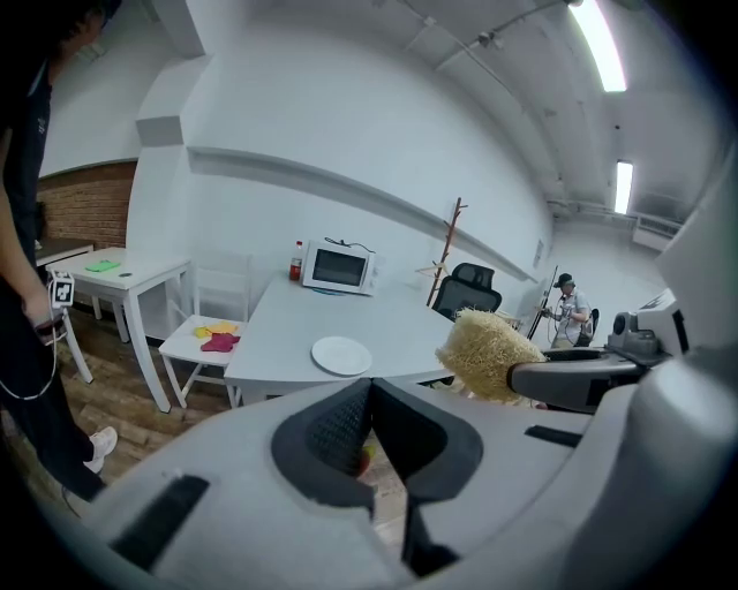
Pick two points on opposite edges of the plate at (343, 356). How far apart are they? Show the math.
Actual size ≈ 15.7 cm
Edges: (311, 346), (370, 366)
Size in pixels = sqrt((370 - 311)^2 + (366 - 346)^2) = 62 px
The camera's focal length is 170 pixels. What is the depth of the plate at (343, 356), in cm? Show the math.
Distance from the camera = focal length * actual size / size in pixels = 170 * 15.7 / 62 = 43.0 cm
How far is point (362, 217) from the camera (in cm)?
133.2
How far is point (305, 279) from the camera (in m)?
0.864
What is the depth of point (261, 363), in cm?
31.8
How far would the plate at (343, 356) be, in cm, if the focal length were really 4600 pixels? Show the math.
Distance from the camera = focal length * actual size / size in pixels = 4600 * 15.7 / 62 = 1164.8 cm
